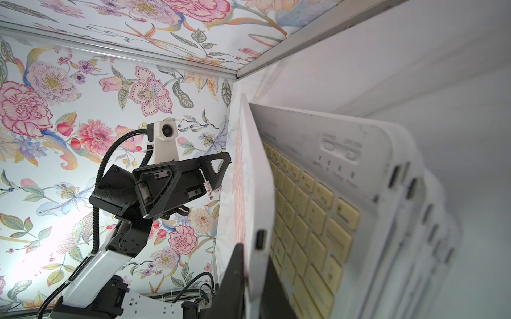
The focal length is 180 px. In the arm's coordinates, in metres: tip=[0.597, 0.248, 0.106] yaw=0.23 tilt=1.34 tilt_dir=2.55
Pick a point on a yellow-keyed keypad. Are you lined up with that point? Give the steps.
Yellow-keyed keypad: pixel (312, 218)
Where the gripper would land, going straight down: (313, 251)
Offset right in the image ≈ 0.004 m
Offset up in the image ≈ 0.018 m
Image right, in the arm's axes = (cos(yaw), sin(yaw)) = (cos(0.23), sin(0.23)) = (0.974, 0.228)
Image up, in the arm's axes = (-sin(yaw), cos(yaw)) = (-0.228, 0.974)
Move = offset right · image right + offset up · image up = 0.004 · (0.974, 0.228) + 0.018 · (-0.228, 0.974) = (0.000, 0.018) m
New position = tip + move = (0.597, 0.248) + (0.000, 0.018) = (0.597, 0.266) m
Length of the move = √(0.000² + 0.018²) = 0.018 m
Lined up (within 0.02 m)? 0.018 < 0.02, so yes
